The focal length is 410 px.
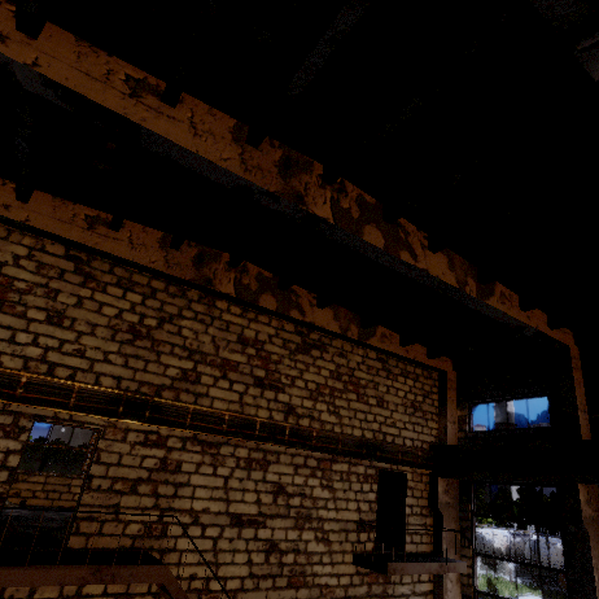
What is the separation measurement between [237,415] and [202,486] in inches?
69.2

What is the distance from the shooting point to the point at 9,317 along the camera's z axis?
8604mm

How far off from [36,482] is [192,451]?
9.68m

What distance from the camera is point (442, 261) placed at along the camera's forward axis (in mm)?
8890

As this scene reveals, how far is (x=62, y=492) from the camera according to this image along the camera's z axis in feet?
51.6

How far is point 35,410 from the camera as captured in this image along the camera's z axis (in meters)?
8.32

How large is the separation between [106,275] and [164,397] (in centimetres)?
304

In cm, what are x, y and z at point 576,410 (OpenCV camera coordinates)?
(735, 295, 1027)

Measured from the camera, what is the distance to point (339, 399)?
475 inches

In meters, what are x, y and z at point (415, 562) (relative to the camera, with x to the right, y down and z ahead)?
(3.03, 6.80, 10.18)

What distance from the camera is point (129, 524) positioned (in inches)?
334

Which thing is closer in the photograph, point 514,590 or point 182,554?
point 182,554

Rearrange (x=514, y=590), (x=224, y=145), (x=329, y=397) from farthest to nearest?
(x=514, y=590), (x=329, y=397), (x=224, y=145)

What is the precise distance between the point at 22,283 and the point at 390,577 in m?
11.8

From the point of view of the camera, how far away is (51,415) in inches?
331

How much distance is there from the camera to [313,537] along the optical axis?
10.4 m

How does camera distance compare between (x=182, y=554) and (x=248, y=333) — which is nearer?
(x=182, y=554)

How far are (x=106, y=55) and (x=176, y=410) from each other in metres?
6.82

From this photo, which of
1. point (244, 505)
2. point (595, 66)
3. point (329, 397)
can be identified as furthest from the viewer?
point (329, 397)

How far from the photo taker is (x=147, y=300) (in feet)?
33.1

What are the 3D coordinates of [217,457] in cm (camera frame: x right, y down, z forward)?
(-189, 373, 977)

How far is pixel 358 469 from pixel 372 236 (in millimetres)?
7225

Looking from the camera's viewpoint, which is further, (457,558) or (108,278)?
(457,558)
